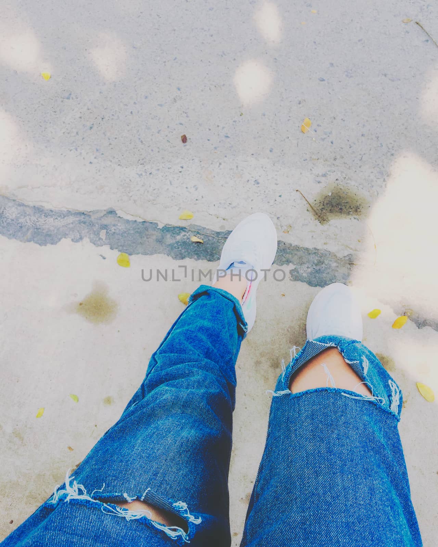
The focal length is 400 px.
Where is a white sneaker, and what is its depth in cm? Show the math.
Position in the image: (250, 256)
Endpoints: (248, 331), (255, 213)
Apparent size = √((255 - 248)² + (331 - 213)²) = 118 px
Physical size ≈ 21.0 cm
Distance = focal length · physical size / apparent size = 400 · 21.0 / 118 = 71.2 cm
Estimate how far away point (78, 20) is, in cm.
82.0
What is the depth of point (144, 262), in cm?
74.4
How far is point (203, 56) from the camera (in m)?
0.806
